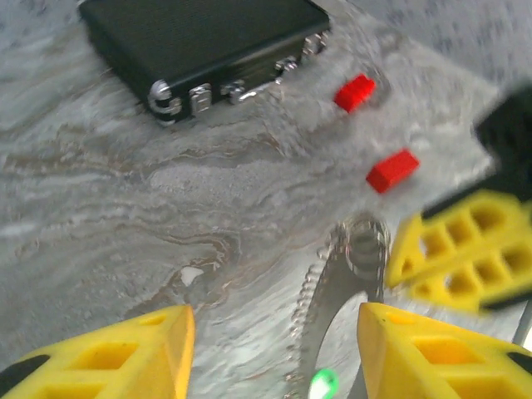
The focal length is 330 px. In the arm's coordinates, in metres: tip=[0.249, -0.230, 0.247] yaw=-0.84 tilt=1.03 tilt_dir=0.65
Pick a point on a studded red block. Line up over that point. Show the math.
Studded red block: at (359, 89)
Spot straight below the gripper: (237, 380)
Error right in the picture ≈ 0.152 m
Error up in the picture ≈ 0.374 m
Picture right, in the arm's axes = (cos(yaw), sin(yaw)) = (cos(-0.84), sin(-0.84)) = (0.667, -0.745)
Picture up, in the arm's axes = (-sin(yaw), cos(yaw)) = (0.745, 0.667)
Move = error right × picture right + error up × picture up = 0.152 × (0.667, -0.745) + 0.374 × (0.745, 0.667) = (0.380, 0.136) m
New position = tip + move = (0.249, -0.230) + (0.380, 0.136) = (0.629, -0.094) m
Distance to move = √(0.380² + 0.136²) = 0.404 m
Lined up before moving (within 0.02 m)? 0.404 ≥ 0.02, so no
